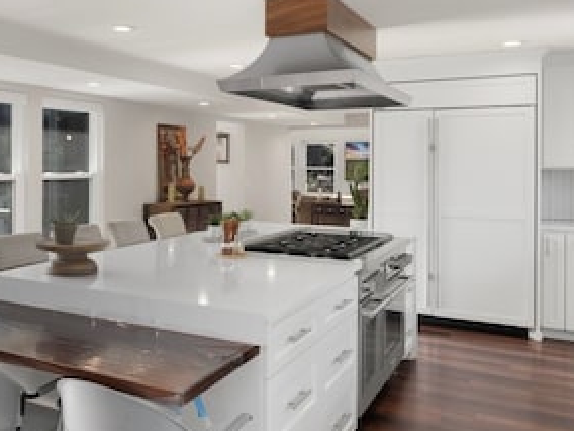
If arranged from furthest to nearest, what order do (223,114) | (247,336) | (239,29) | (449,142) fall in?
(223,114), (449,142), (239,29), (247,336)

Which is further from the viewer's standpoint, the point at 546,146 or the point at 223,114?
the point at 223,114

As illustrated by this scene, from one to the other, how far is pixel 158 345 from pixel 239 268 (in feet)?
3.27

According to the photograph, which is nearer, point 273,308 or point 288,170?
point 273,308

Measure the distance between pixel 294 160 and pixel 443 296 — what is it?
7.11 meters

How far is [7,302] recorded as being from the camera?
2.54 metres

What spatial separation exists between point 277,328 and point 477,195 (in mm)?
3670

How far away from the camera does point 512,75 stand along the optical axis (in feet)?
17.7

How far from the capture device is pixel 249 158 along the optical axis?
37.4 feet

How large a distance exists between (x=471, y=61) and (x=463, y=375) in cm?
250

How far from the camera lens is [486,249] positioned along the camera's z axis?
5.56m

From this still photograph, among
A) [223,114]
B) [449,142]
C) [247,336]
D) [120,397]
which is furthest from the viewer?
[223,114]

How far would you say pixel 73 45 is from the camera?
4533 millimetres

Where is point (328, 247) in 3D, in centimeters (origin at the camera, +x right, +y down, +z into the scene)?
(20, 17, 366)

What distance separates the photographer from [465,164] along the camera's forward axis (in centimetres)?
556

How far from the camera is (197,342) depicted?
83.6 inches

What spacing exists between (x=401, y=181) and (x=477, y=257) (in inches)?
33.3

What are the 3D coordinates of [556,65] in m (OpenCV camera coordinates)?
(2.14, -1.25, 5.68)

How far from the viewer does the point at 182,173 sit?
8182 mm

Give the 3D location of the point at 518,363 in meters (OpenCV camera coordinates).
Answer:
(1.52, 0.99, 4.86)

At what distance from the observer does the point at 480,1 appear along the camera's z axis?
12.4 feet

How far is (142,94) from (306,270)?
4.00 meters

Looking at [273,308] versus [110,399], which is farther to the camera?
[273,308]
